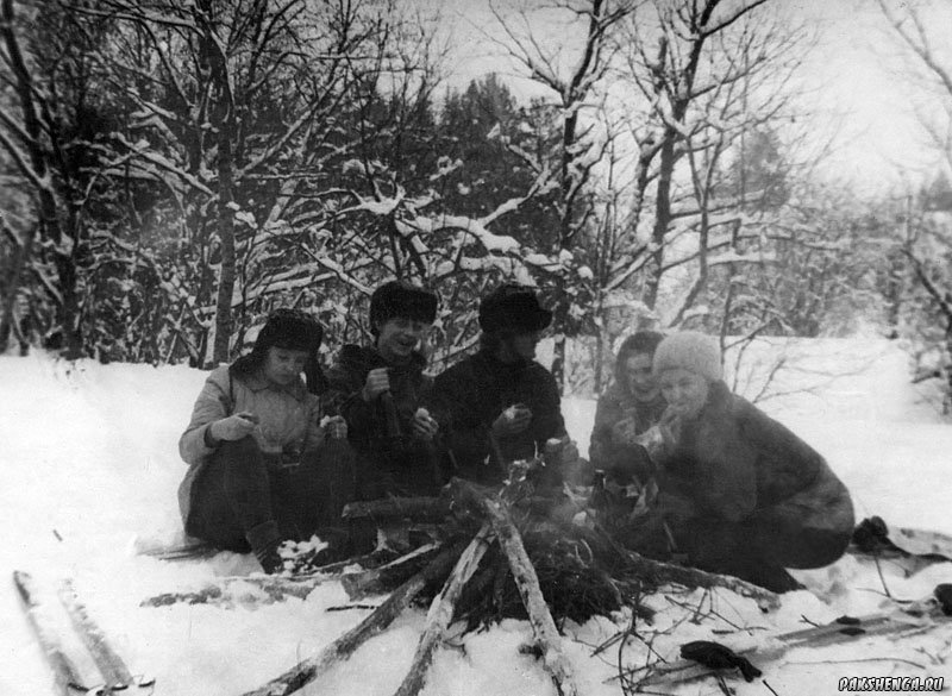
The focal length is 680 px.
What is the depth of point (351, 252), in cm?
259.4
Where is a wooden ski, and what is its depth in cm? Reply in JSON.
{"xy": [99, 644], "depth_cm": 164.4}
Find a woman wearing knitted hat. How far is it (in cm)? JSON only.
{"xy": [264, 447], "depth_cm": 251.4}
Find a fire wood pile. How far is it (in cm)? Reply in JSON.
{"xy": [495, 572], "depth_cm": 216.5}
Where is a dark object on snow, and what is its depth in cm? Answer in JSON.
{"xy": [718, 657], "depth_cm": 183.3}
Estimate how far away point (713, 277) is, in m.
2.910
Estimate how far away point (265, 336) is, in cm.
245.0
